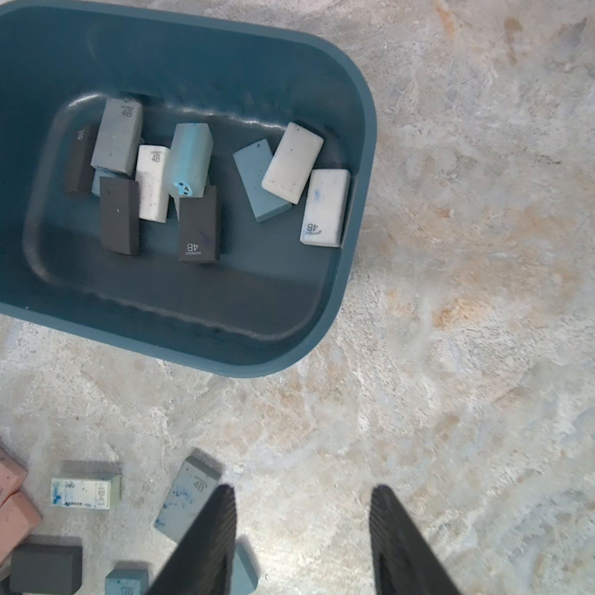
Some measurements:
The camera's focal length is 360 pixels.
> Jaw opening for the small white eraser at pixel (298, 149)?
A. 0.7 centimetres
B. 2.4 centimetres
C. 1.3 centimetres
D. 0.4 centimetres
B. 2.4 centimetres
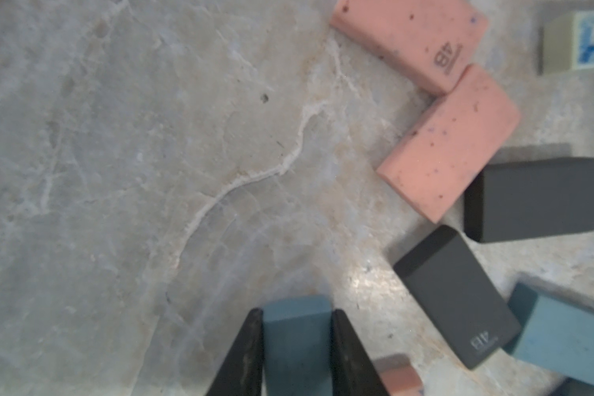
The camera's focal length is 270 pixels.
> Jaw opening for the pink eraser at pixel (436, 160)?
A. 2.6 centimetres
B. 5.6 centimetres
A. 2.6 centimetres
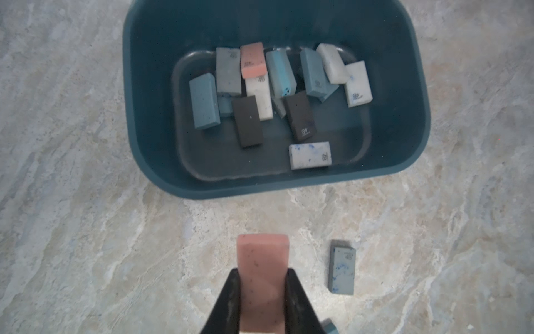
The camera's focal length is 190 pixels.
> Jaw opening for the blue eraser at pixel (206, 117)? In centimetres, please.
2.6 centimetres
